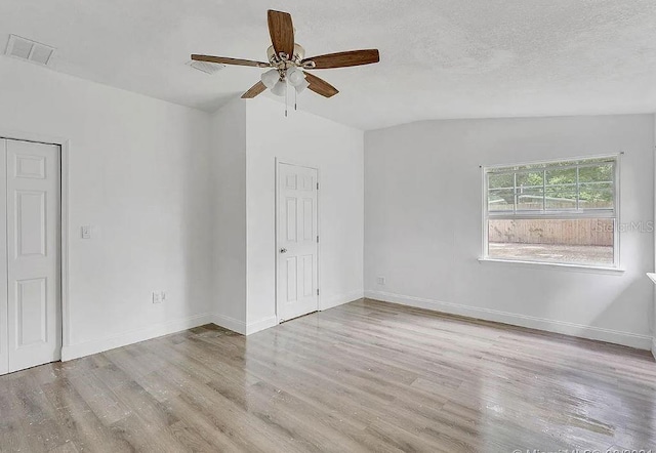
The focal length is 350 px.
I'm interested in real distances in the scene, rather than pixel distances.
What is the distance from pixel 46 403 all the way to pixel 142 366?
0.72m

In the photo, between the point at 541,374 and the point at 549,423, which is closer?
the point at 549,423

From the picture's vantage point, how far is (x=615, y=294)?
12.0ft

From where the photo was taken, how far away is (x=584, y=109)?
3.55 m

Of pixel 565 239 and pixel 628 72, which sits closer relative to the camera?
pixel 628 72

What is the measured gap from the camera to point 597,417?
2305mm

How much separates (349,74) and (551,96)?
76.3 inches

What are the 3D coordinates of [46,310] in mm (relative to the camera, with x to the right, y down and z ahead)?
(-2592, 769, 3205)

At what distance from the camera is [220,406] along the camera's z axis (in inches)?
97.3

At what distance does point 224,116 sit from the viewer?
4.16 m

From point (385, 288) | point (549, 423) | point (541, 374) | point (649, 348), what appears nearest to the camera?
point (549, 423)

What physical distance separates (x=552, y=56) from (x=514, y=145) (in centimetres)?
189

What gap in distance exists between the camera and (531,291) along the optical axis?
4.16 m

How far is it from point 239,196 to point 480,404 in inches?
120

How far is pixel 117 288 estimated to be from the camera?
360 cm

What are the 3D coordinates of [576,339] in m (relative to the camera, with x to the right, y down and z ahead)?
(2.69, 1.23, 3.76)

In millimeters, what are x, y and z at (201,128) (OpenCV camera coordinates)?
(-1565, -1210, 4301)

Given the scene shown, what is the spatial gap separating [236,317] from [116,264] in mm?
1376

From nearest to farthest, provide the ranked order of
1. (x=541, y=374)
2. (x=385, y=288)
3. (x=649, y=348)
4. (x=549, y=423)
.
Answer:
1. (x=549, y=423)
2. (x=541, y=374)
3. (x=649, y=348)
4. (x=385, y=288)

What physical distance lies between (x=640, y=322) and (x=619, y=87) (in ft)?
7.69

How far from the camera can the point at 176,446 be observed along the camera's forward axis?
2.05 m

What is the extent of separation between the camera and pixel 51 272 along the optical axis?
322 centimetres

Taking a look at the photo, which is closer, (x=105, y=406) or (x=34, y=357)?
(x=105, y=406)
